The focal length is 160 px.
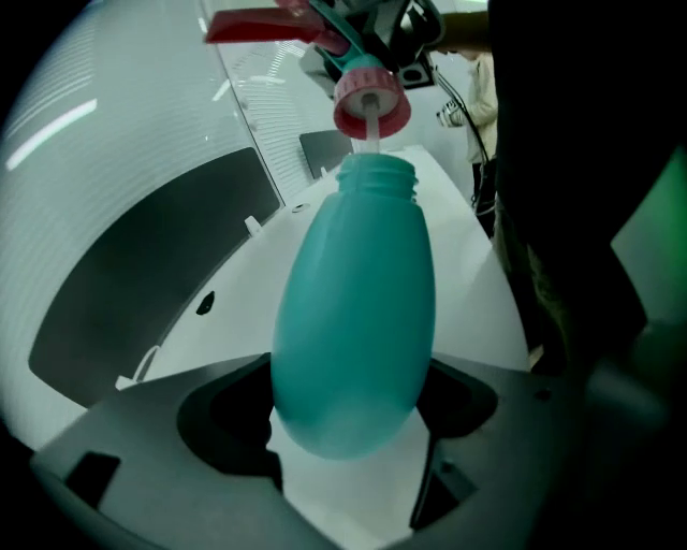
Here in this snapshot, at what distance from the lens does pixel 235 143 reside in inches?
14.39

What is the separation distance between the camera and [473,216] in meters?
0.25

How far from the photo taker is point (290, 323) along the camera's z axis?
0.212 ft

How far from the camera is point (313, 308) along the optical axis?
0.197ft

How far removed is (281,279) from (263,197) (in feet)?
1.27

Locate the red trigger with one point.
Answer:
[258,27]

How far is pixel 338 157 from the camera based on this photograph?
3.115 ft

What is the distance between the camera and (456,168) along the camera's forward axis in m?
1.02

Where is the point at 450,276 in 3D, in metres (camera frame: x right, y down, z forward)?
(0.132, 0.002, 0.180)

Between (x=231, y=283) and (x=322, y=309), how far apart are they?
1.115 ft

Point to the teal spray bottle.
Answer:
(354,322)

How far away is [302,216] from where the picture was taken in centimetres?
45.6

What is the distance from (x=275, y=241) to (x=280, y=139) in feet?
1.65

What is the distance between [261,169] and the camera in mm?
460

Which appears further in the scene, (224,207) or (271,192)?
(271,192)

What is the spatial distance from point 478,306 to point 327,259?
0.573 ft

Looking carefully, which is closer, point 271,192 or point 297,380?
point 297,380

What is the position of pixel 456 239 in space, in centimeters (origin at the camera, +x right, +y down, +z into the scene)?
(17.7, -5.6, 22.1)

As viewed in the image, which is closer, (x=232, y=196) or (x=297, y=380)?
(x=297, y=380)
